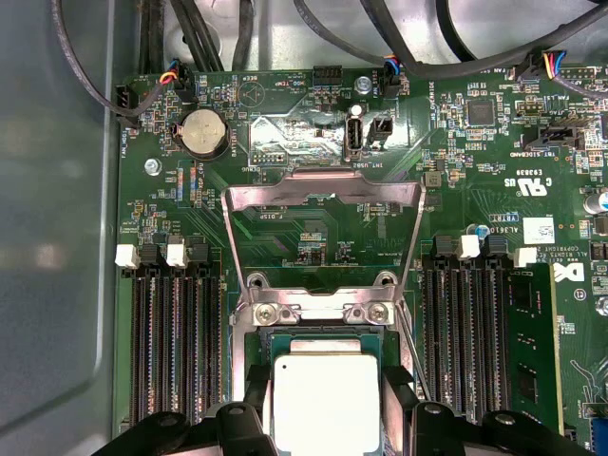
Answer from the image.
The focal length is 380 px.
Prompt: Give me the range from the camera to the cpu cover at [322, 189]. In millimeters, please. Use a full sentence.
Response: Relative to the camera, the cpu cover at [322, 189] sits at a depth of 163 millimeters.

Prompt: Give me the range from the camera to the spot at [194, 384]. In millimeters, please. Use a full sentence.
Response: Relative to the camera, the spot at [194, 384] sits at a depth of 159 millimeters.

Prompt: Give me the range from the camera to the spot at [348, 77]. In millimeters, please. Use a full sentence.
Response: Relative to the camera, the spot at [348, 77] sits at a depth of 169 millimeters.

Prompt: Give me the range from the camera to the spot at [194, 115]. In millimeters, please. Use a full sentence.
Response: Relative to the camera, the spot at [194, 115] sits at a depth of 165 millimeters.

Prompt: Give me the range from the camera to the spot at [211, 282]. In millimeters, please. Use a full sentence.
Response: Relative to the camera, the spot at [211, 282] sits at a depth of 161 millimeters.

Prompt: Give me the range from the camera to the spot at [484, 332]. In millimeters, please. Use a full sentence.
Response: Relative to the camera, the spot at [484, 332] sits at a depth of 155 millimeters.

